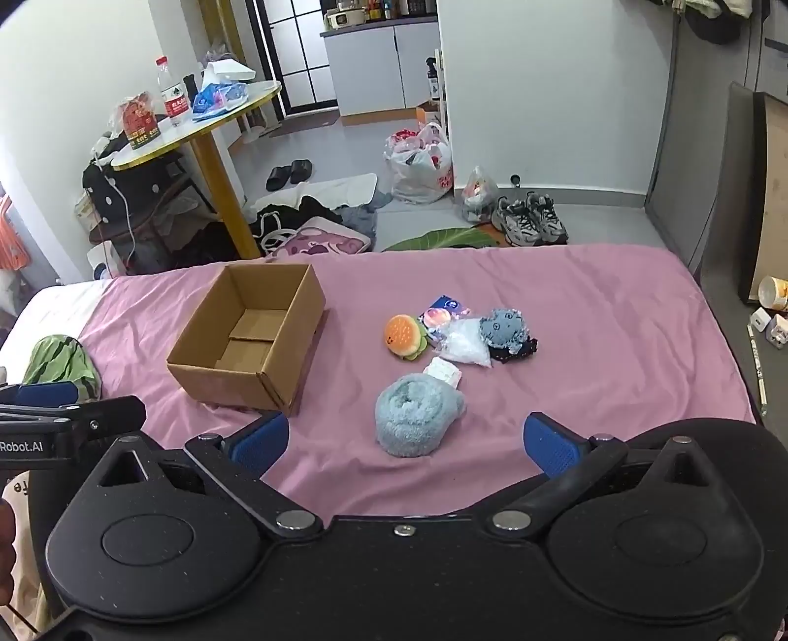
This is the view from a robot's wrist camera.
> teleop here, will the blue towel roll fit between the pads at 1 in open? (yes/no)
No.
